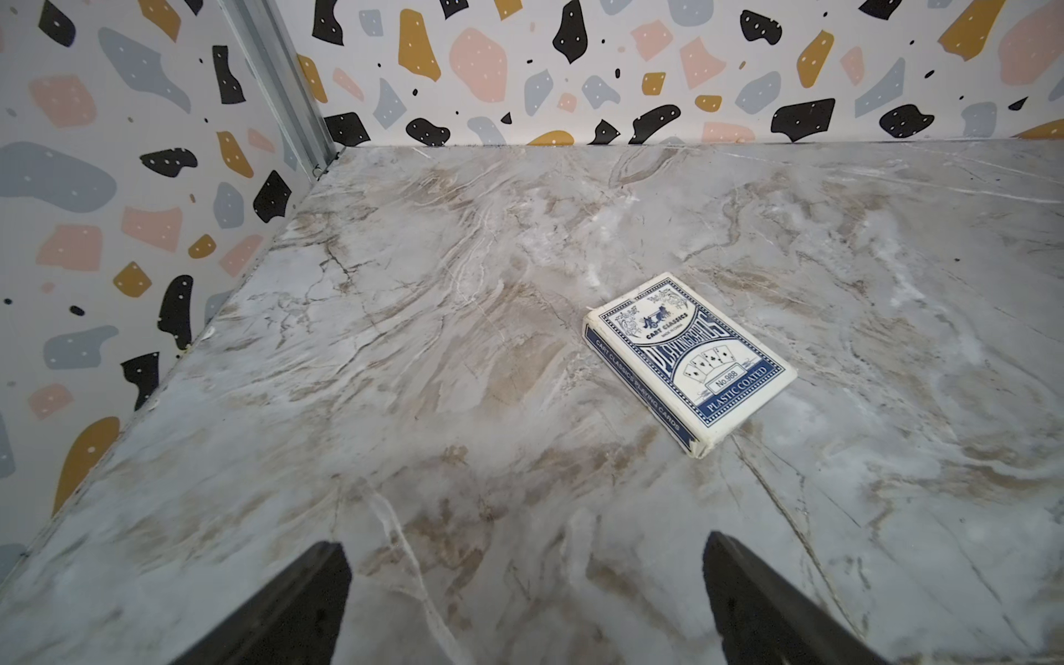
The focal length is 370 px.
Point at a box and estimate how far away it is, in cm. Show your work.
Location: (700, 370)
Opposite edges: (632, 290), (746, 417)
Span in pixels = √((746 - 632)² + (417 - 290)²) = 171 px
Real span ≈ 8.8 cm
Distance from the camera = focal length · real span / span in pixels = 370 · 8.8 / 171 = 19.0 cm
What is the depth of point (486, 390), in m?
0.21
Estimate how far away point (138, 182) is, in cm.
27.9
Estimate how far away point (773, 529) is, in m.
0.16
